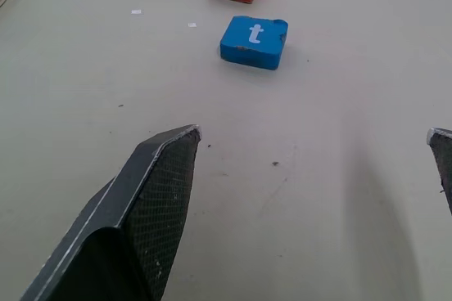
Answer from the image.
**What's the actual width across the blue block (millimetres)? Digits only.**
30

